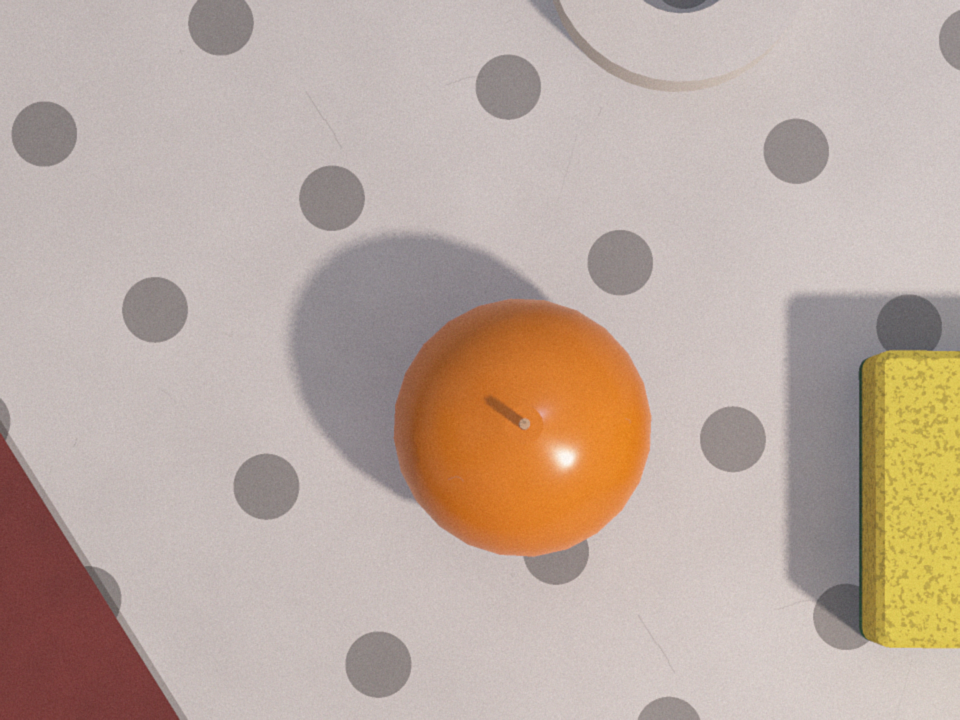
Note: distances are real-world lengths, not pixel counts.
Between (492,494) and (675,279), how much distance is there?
0.297 ft

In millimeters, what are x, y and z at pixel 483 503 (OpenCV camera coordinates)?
(1, 34, 681)

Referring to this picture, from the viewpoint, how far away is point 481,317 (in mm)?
692

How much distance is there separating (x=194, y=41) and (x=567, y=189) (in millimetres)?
103

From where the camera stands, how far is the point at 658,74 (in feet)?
2.359

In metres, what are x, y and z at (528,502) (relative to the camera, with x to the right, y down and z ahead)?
(0.012, 0.034, 0.679)

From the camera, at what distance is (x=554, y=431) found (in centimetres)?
67.6

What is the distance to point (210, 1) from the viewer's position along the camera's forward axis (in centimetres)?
73.9

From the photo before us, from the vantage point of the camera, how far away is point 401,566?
73.2 cm

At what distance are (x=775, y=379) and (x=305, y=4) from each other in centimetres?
15.5

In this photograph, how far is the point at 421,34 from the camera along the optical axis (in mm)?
739

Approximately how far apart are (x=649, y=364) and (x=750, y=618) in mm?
70

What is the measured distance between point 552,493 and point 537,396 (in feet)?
0.077

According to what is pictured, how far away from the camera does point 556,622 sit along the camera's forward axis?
73.2 cm

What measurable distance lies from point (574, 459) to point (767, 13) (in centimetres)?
12.8

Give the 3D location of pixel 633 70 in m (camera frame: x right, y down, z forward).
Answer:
(0.039, -0.073, 0.719)

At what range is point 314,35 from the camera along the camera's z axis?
29.08 inches

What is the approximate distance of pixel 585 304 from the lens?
73.5cm
